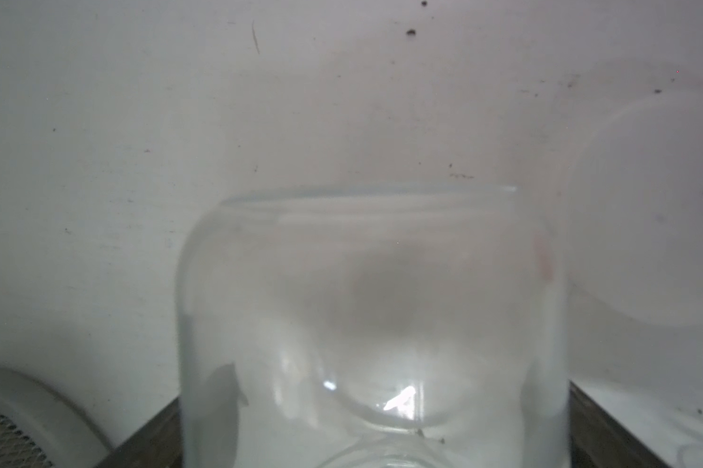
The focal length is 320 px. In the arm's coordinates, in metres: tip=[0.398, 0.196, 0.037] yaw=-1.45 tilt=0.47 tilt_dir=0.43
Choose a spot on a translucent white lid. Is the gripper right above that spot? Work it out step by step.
Translucent white lid: at (691, 207)
Spot straight below the gripper: (395, 352)
Error right in the picture ~ 0.098 m
Error up in the picture ~ 0.054 m
Picture right, in the arm's axes = (cos(yaw), sin(yaw)) = (cos(-1.45), sin(-1.45)) = (0.121, -0.993)
Picture up, in the arm's axes = (-sin(yaw), cos(yaw)) = (0.993, 0.121)
Move = error right * picture right + error up * picture up = 0.098 * (0.121, -0.993) + 0.054 * (0.993, 0.121) = (0.065, -0.091) m
Goal = tip + move = (0.398, 0.196) + (0.065, -0.091) = (0.463, 0.105) m
Length of the move = sqrt(0.065**2 + (-0.091)**2) = 0.112 m
Lined up (within 0.02 m)? 0.112 >= 0.02, so no
